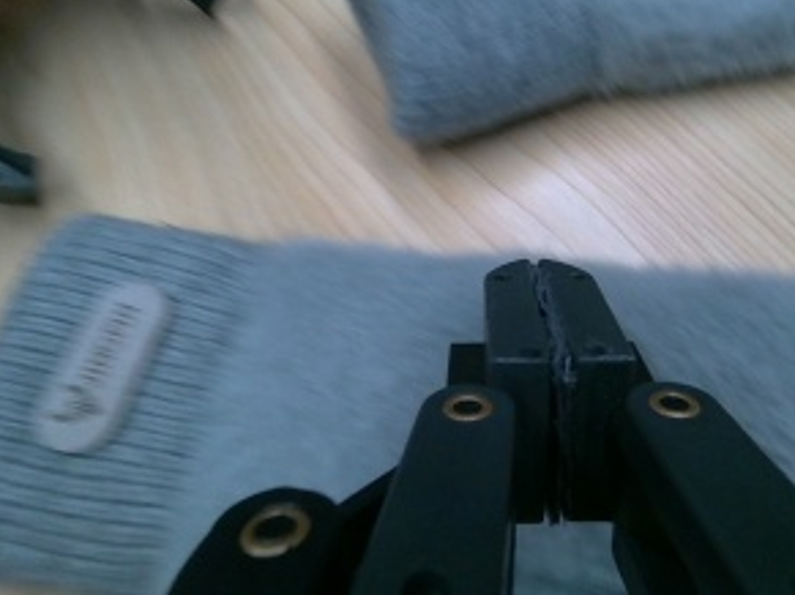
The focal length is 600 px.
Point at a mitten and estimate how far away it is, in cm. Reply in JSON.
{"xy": [288, 337], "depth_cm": 15.4}
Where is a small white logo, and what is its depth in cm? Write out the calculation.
Location: (83, 408)
Edge pixels: (61, 449), (142, 286)
Span in the image = √((142 - 61)² + (449 - 286)²) = 182 px
Actual span ≈ 4.4 cm
Distance = focal length × actual span / span in the image = 600 × 4.4 / 182 = 14.5 cm
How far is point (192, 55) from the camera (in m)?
0.218
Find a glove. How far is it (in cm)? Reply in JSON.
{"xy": [514, 25], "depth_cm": 16.6}
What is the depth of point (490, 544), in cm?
5.1
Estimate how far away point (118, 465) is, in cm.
13.8
